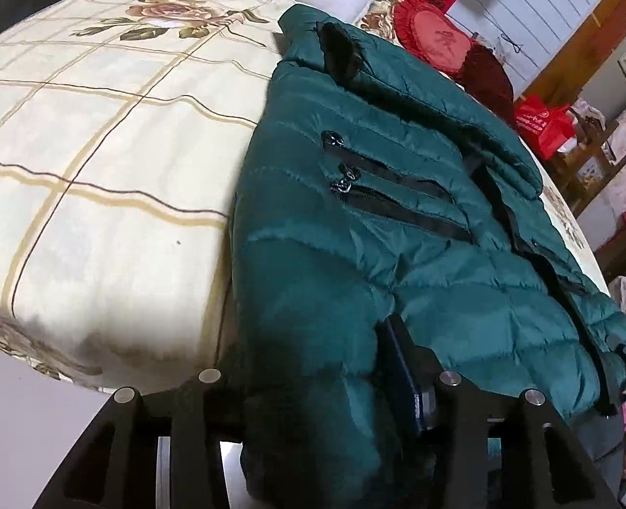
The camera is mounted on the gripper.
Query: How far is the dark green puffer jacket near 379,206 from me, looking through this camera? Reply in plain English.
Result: The distance between the lens and the dark green puffer jacket near 379,206 is 6.5 inches.
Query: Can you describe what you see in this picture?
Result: A dark teal quilted jacket with black zips lies over the edge of a bed with a cream, floral and line-patterned cover, with black gripper fingers in the foreground and some red items in the background.
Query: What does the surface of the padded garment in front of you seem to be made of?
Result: It seems to be made of a smooth, slightly shiny synthetic fabric such as nylon or polyester.
